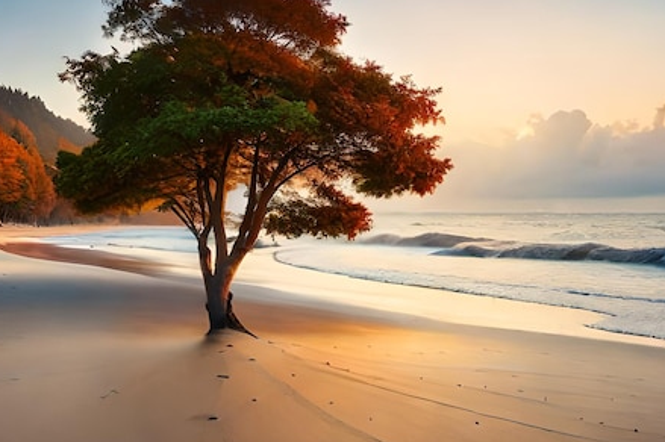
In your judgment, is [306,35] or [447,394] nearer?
[447,394]

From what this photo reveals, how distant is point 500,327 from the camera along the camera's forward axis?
14.1m

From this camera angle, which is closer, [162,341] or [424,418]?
[424,418]

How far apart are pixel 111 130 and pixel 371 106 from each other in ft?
15.7

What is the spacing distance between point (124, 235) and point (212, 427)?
78303mm

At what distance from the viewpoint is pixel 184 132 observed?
811 centimetres

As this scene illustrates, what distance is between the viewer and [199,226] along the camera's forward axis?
14132mm

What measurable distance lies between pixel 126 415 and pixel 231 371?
1868 mm

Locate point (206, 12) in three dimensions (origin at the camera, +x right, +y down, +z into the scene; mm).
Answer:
(-2363, -3908, 10239)

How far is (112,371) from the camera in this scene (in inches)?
265

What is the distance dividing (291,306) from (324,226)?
17.8 feet

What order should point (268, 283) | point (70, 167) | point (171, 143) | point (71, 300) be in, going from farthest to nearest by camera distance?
point (268, 283) > point (71, 300) > point (70, 167) > point (171, 143)

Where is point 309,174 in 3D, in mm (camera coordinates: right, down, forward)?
(-489, -978, 11653)

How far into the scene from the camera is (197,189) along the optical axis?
11.0 meters

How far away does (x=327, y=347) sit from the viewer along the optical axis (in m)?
10.3

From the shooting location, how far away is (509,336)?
12.7 m

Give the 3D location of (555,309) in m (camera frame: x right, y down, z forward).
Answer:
(7.18, 2.86, 18.27)

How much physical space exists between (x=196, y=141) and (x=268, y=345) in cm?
356

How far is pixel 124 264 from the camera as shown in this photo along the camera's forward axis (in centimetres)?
2851

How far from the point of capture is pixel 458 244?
54.4m

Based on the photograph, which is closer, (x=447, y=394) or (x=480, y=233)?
(x=447, y=394)

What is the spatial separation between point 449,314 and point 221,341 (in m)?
8.97

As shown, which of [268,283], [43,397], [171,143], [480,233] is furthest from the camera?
[480,233]
